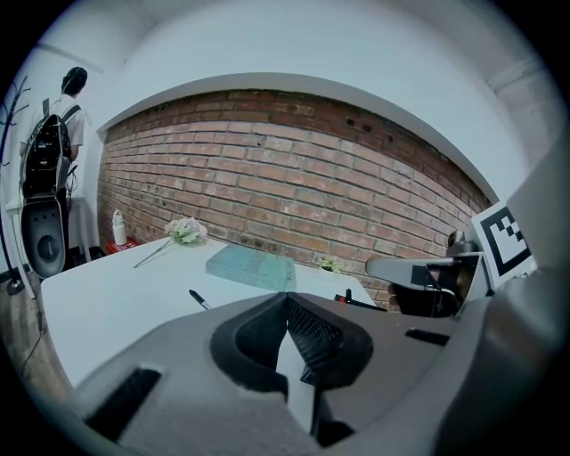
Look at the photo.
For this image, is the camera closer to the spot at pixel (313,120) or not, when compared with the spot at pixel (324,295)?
no
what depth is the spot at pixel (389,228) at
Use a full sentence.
From where the picture was taken, the spot at pixel (389,228) is about 49.2 cm away.
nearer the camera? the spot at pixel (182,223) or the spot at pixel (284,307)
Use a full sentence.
Of the spot at pixel (182,223) and the spot at pixel (284,307), the camera is closer to the spot at pixel (284,307).
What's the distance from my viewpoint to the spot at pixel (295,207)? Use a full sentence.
Looking through the camera, the spot at pixel (295,207) is about 51.8 cm away.
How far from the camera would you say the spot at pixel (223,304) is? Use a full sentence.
The range from the camera to the spot at pixel (223,304) is 25.1 cm.
